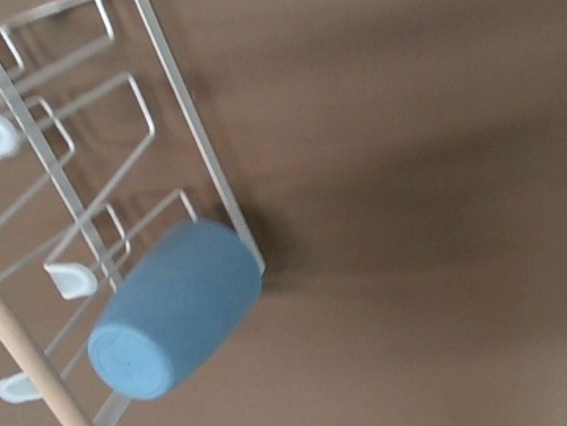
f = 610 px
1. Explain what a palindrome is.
A palindrome is a word or phrase that reads the same forwards and backwards, such as "level".
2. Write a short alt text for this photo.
A cup hangs upside down on a wire rack against a plain background.
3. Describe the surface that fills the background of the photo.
A plain, smooth brown surface
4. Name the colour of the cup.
Light blue
5. Which of the light-blue cup near (174, 308) and the spot at pixel (208, 85) is at the greater distance from the camera? Tell me briefly.
It's the spot at pixel (208, 85).
